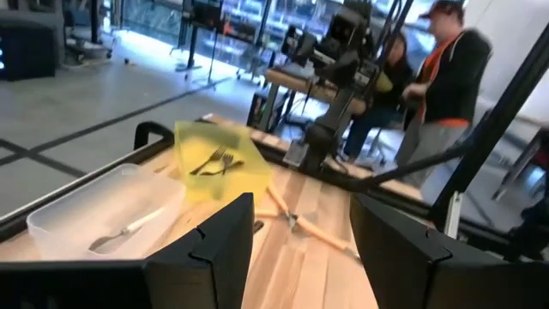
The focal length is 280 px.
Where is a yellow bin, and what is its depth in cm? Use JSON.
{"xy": [201, 137], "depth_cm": 75.2}
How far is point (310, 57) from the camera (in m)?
0.51
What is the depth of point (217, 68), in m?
4.50
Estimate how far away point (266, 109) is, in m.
2.19
